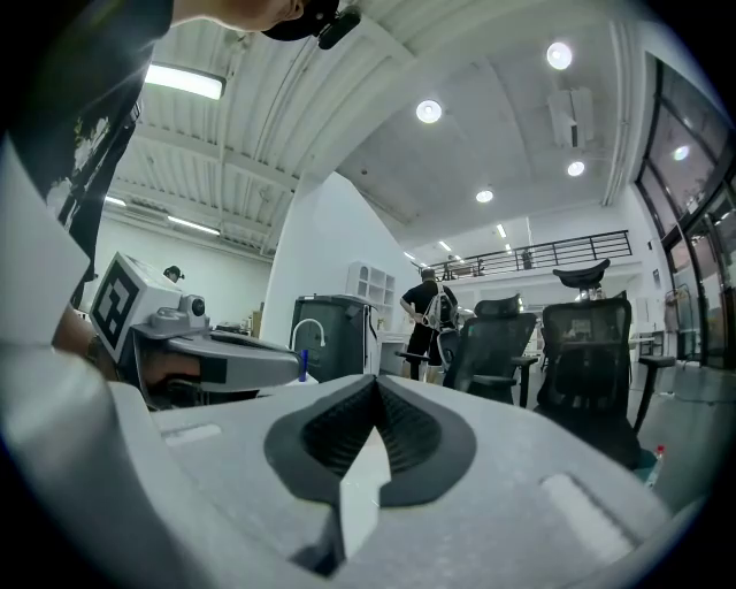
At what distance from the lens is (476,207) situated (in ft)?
18.713

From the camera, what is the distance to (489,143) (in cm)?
330.9

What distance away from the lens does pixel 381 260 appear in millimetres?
3641

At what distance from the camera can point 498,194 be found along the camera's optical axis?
500.0 centimetres

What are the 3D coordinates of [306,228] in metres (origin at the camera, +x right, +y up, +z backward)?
(-0.679, 0.627, -1.678)

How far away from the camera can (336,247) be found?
2.881 meters

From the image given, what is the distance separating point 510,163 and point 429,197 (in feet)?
9.817

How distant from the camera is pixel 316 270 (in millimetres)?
2598

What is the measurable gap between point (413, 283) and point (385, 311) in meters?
1.442

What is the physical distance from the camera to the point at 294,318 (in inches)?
60.53

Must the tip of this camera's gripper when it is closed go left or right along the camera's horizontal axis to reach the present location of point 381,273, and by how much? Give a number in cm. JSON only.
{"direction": "right", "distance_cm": 18.5}

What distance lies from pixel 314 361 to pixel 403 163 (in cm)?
583.1

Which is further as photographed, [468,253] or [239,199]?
[468,253]

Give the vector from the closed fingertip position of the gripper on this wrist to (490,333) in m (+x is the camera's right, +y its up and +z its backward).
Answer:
(0.780, -0.236, -0.882)

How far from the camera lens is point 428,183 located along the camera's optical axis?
5309 mm

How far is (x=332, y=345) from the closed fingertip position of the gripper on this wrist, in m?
1.285

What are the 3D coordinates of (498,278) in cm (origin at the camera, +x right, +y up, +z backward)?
(406.3, 31.8, -486.0)

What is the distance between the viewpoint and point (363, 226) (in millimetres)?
3401

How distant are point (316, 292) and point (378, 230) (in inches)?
79.47

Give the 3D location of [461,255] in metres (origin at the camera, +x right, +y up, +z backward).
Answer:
(4.755, 1.749, -8.534)

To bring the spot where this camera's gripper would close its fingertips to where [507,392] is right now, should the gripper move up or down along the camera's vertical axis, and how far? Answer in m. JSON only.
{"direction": "down", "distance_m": 0.478}

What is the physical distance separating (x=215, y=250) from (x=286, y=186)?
3237 mm

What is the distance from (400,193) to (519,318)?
21.109ft

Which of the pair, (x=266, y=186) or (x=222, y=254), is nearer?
(x=266, y=186)

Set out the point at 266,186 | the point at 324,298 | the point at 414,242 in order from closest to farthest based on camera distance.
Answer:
the point at 324,298, the point at 266,186, the point at 414,242

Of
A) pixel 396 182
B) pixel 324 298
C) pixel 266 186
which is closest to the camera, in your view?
pixel 324 298

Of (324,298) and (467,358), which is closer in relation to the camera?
(467,358)
